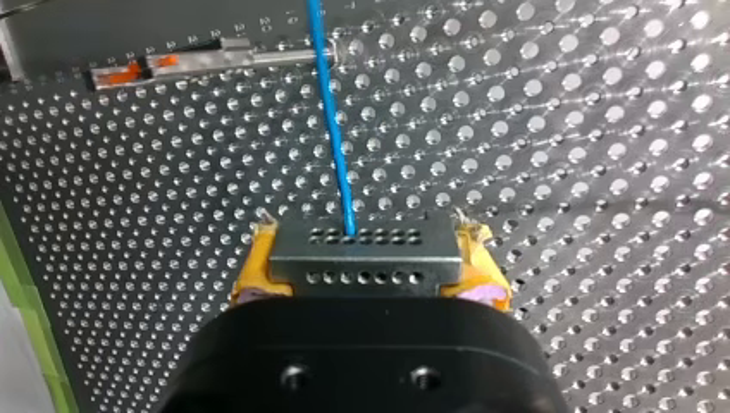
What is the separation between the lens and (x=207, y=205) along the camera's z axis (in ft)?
1.337

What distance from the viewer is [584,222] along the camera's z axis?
30.1 centimetres

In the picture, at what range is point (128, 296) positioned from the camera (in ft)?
1.566

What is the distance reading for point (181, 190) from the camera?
0.409 metres

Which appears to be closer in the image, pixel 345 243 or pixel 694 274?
pixel 345 243

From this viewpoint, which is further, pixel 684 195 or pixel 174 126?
pixel 174 126

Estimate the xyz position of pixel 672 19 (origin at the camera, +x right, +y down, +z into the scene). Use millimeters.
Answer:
(152, -95, 254)

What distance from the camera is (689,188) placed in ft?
0.904

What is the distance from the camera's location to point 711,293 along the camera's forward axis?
28.8 cm

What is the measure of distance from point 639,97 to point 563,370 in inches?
6.98

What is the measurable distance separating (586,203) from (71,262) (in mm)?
452

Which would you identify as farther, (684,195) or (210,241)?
(210,241)

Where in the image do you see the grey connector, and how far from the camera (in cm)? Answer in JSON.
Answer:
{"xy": [360, 253], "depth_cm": 11.7}

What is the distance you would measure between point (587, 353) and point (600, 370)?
0.53 inches

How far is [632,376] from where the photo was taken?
0.320 metres

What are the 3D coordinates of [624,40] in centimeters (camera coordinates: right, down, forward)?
(13.3, -8.8, 26.4)

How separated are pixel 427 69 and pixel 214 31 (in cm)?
15.2

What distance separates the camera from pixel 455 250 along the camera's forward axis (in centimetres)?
11.8
